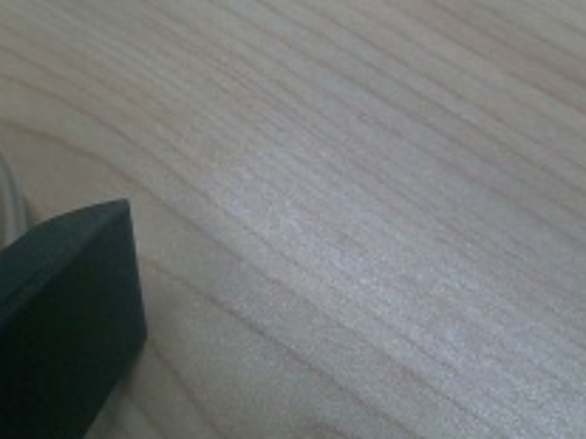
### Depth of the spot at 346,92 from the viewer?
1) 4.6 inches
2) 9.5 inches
1

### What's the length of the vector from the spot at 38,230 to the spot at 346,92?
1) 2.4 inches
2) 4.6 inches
1

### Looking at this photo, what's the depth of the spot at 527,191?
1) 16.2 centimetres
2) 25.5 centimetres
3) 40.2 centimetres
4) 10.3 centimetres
4

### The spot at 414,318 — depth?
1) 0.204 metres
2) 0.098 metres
2

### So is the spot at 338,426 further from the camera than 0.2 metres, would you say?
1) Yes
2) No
2

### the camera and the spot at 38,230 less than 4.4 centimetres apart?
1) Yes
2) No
2

